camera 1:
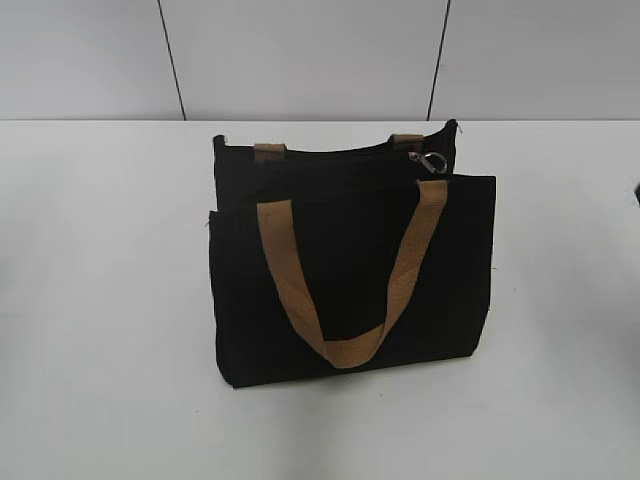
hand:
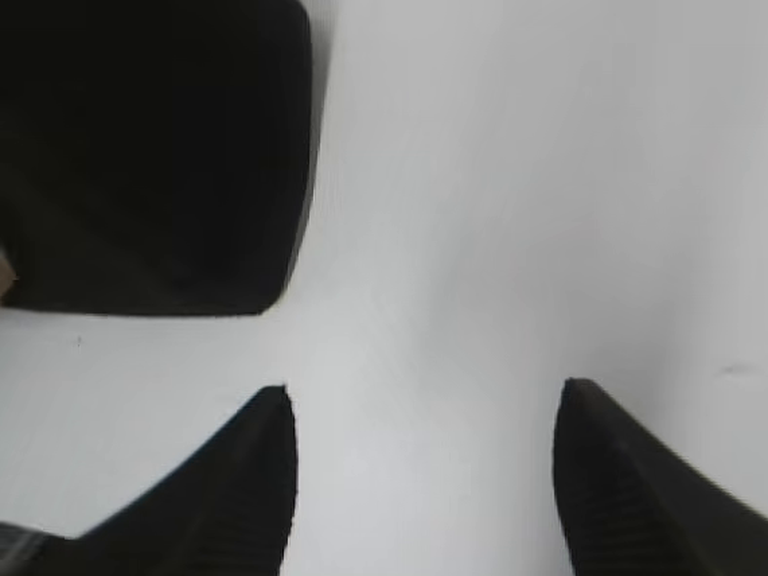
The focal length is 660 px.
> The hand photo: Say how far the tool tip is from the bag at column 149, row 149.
The separation between the fingertips and the bag at column 149, row 149 measures 15 cm.
